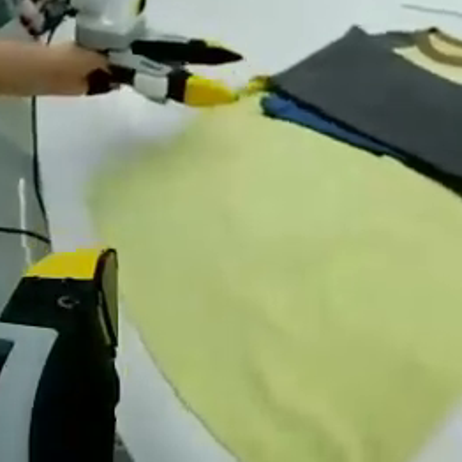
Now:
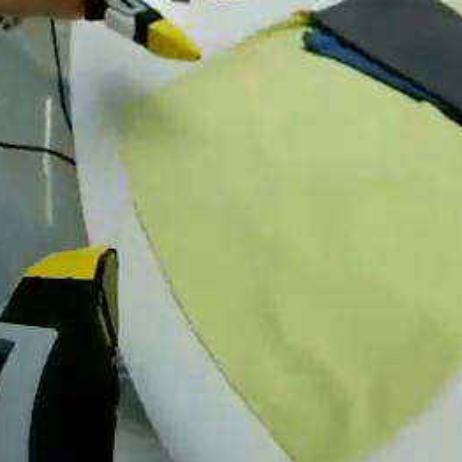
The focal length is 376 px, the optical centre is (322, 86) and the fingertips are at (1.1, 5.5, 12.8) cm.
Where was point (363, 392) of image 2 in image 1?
[357, 443]
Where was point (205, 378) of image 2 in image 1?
[197, 440]
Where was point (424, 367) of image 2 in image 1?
[416, 410]
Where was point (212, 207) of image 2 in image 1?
[189, 278]
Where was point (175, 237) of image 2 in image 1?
[156, 309]
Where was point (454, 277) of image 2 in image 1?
[433, 321]
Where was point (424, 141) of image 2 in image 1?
[388, 194]
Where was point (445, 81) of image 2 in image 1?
[403, 133]
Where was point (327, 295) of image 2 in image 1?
[310, 352]
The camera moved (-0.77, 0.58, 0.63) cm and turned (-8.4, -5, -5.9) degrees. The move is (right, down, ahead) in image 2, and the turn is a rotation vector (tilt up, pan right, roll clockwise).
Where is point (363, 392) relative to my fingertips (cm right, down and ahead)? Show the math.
Match in image 1: (357, 443)
Lens distortion: too large to triangulate
Estimated depth ≈ 12.8 cm
Right of the camera ≈ 1.9 cm
Down from the camera ≈ 13.9 cm
From the fingertips = (right, down, depth) - fingertips = (1.9, 13.9, 12.8) - (1.1, 5.5, 12.8) = (0.8, 8.4, 0.0) cm
If I closed now, would that point be between the fingertips? no
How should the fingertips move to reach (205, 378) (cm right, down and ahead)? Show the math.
Match in image 1: (197, 440)
Lens distortion: too large to triangulate
Estimated depth ≈ 14.2 cm
Right of the camera ≈ -6.0 cm
Down from the camera ≈ 14.9 cm
From the fingertips = (right, down, depth) - fingertips = (-6.0, 14.9, 14.2) - (1.1, 5.5, 12.8) = (-7.1, 9.4, 1.4) cm
If I closed now, would that point be between the fingertips? no
